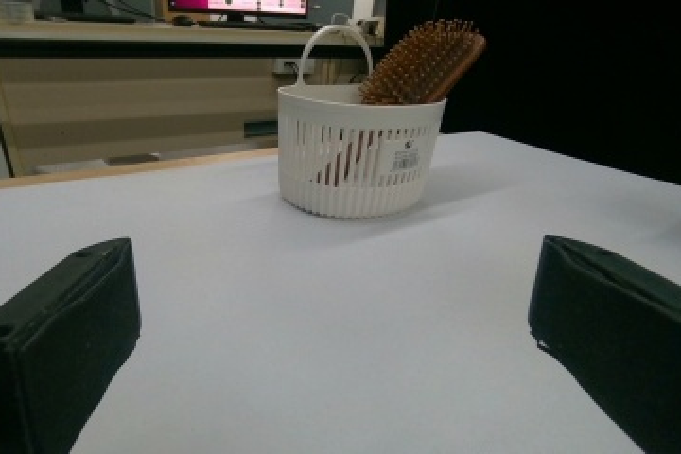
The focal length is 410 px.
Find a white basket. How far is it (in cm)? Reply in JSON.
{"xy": [354, 146], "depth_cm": 33.1}
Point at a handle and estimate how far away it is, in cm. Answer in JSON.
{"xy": [330, 29], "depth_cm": 39.0}
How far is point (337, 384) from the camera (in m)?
0.200
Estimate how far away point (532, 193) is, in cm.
45.3
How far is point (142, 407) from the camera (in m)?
0.183
